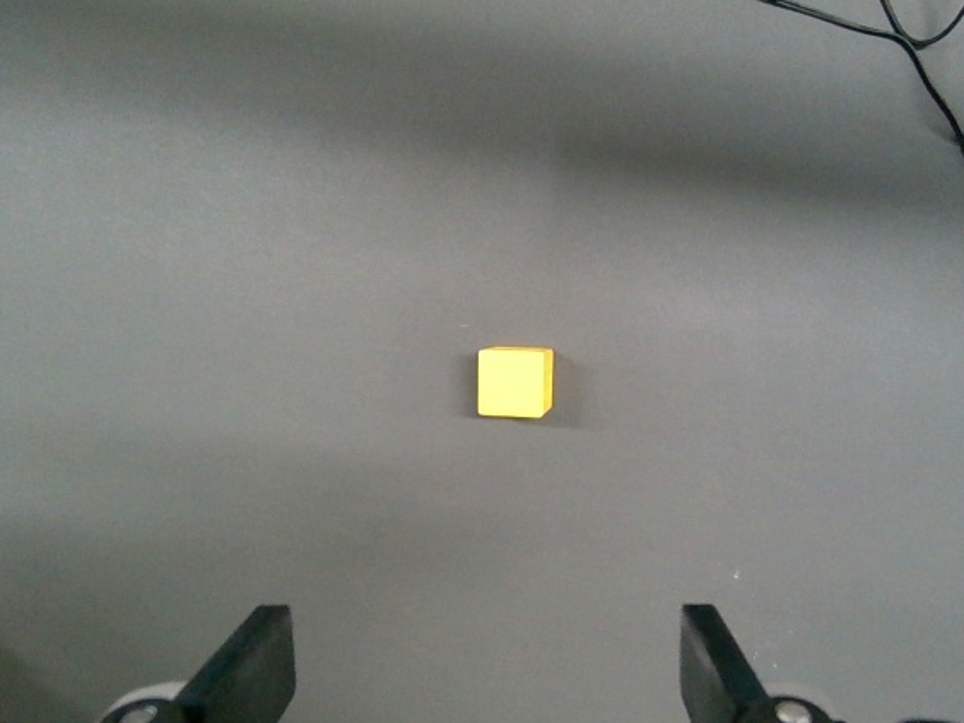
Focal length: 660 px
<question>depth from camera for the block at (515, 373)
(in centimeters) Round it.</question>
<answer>49 cm</answer>
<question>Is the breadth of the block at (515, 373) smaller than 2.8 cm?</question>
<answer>No</answer>
